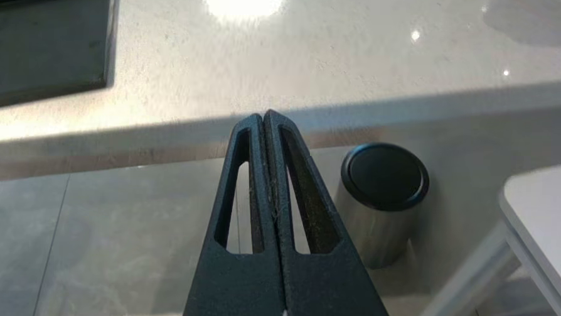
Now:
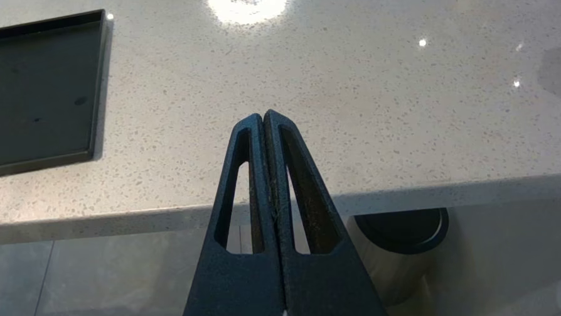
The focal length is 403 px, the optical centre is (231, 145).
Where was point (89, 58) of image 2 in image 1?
[99, 12]
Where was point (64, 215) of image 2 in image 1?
[83, 127]
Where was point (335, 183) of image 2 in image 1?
[309, 97]
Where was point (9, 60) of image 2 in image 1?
[29, 16]
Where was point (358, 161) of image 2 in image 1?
[329, 82]
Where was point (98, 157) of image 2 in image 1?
[110, 85]
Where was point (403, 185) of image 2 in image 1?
[365, 98]
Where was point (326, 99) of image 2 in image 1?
[304, 38]
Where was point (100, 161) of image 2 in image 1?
[112, 88]
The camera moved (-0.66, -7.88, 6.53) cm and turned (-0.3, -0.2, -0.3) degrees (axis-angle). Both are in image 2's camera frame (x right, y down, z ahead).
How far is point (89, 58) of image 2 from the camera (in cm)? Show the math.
Same point in image 1: (99, 12)
Lens distortion: small
Corrected for the turn = (99, 12) rotated by (0.3, 0.2, 0.3) degrees = (101, 9)
Shift in y = 9 - 58 = -49 px
Pixels from centre = 9 - 145 = -136 px
Depth = (focal length · move down - pixels from centre · move ahead) / shift = (403 · (-7.88) - (-136) · 6.53) / (-49) = (-3175.64 - (-888.08)) / (-49) = -2287.56 / (-49) = 46.7 cm
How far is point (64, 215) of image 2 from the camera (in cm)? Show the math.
Same point in image 1: (83, 127)
Lens distortion: small
Corrected for the turn = (83, 127) rotated by (0.3, 0.2, 0.3) degrees = (85, 124)
Shift in y = 124 - 215 = -91 px
Pixels from centre = 124 - 145 = -21 px
Depth = (focal length · move down - pixels from centre · move ahead) / shift = (403 · (-7.88) - (-21) · 6.53) / (-91) = (-3175.64 - (-137.13)) / (-91) = -3038.51 / (-91) = 33.4 cm
